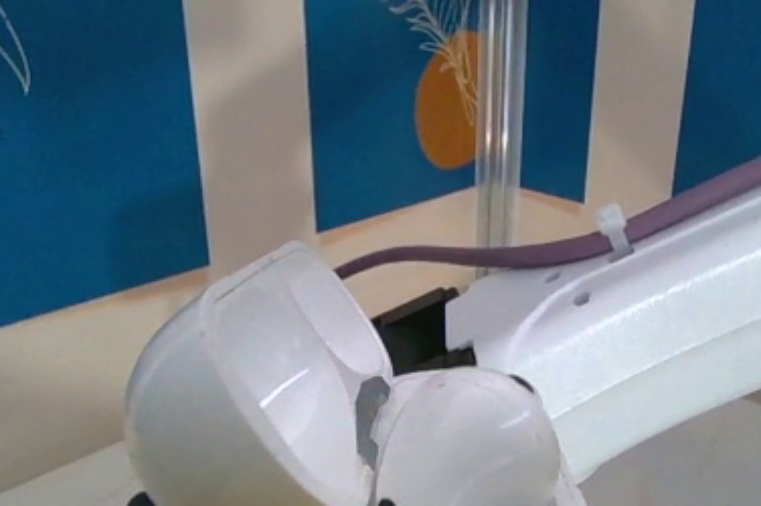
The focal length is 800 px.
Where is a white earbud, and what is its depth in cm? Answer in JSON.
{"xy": [468, 452], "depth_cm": 6.3}
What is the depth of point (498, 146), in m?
0.98
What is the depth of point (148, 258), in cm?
69.6
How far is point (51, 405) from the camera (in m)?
0.67
